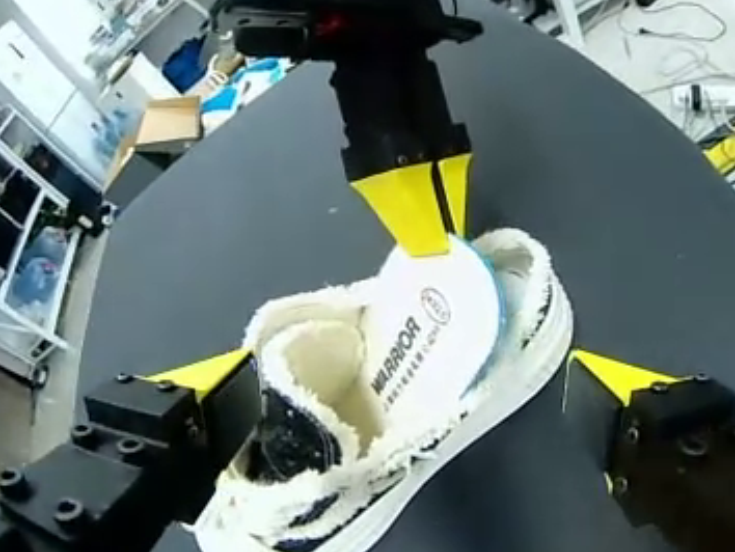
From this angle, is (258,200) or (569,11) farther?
(569,11)

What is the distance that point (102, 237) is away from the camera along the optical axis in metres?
2.921

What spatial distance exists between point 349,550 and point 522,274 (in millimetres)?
174

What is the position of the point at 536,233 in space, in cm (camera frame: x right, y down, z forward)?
(10.1, -2.4, 25.0)

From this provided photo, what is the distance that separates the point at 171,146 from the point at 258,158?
35.59 inches

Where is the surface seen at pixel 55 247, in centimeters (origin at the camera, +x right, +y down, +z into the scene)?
(-236.9, -9.6, 270.9)

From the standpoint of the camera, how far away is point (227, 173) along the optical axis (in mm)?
510

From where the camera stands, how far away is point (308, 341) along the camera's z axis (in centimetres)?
18.6

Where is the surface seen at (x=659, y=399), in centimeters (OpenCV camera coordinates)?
(5.7, 2.7, 7.2)

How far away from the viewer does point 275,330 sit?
0.610 feet

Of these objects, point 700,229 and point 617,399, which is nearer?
point 617,399

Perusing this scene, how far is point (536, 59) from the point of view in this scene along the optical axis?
1.041ft

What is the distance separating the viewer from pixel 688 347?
0.565ft

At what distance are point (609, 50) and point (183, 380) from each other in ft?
5.469

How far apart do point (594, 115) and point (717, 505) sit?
0.283m

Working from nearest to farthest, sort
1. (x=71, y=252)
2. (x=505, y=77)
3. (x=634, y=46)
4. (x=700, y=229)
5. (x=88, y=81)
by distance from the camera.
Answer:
(x=700, y=229) → (x=505, y=77) → (x=634, y=46) → (x=71, y=252) → (x=88, y=81)

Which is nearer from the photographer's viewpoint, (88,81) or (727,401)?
(727,401)

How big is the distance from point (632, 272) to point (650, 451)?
0.170 meters

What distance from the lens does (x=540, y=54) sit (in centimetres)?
31.8

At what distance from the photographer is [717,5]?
1.035m

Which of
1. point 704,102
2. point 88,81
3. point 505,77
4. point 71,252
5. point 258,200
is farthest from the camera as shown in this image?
point 88,81

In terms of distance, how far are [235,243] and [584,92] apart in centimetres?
34.2

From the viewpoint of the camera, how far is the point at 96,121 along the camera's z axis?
3475 millimetres
